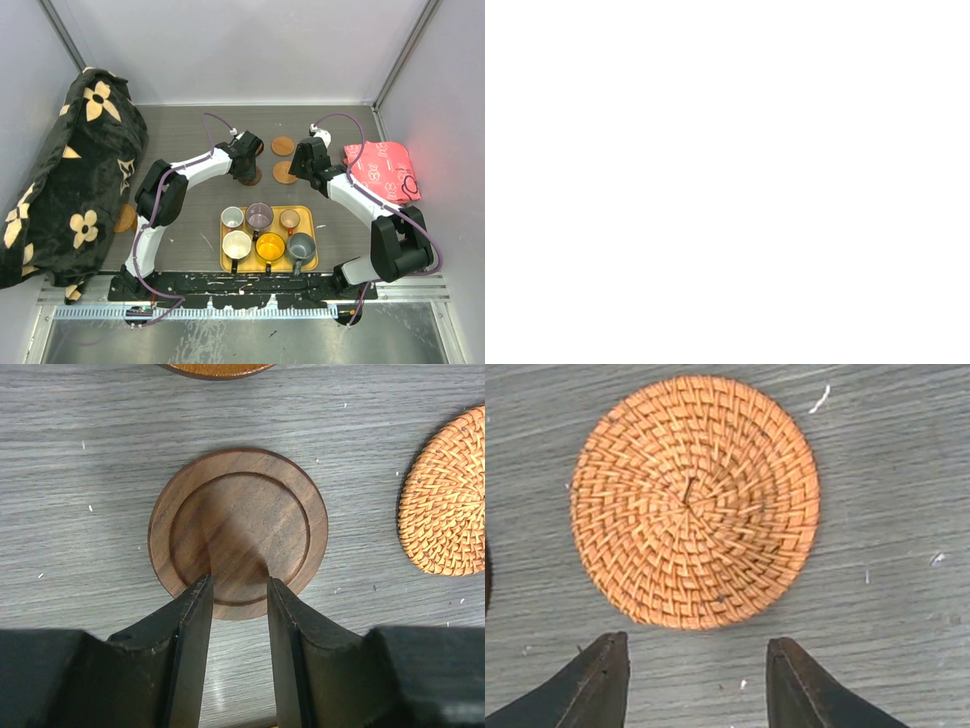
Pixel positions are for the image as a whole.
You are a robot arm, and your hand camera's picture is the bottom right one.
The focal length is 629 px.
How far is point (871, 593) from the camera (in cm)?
23.2
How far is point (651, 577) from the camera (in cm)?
24.6
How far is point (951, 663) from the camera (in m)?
0.23
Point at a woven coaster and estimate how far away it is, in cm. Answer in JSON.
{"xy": [694, 498], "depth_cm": 24.0}
